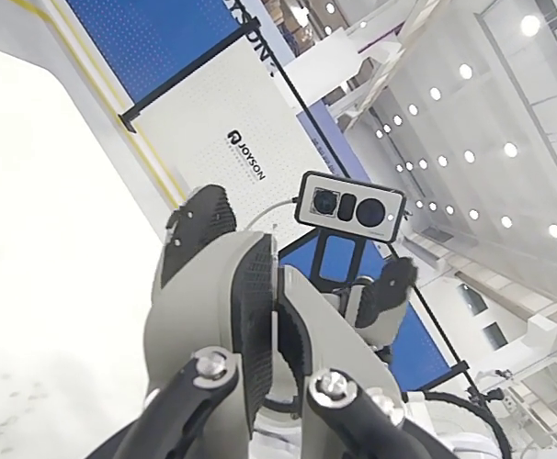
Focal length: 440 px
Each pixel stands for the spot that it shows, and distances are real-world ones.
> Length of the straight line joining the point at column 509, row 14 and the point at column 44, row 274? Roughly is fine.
roughly 6.6 m
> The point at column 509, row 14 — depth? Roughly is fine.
roughly 5.5 m
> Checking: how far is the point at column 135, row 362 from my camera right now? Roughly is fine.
roughly 0.5 m
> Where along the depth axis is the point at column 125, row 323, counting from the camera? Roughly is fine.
roughly 0.5 m
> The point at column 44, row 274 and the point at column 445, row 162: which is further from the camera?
the point at column 445, row 162
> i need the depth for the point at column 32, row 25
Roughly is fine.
roughly 2.7 m
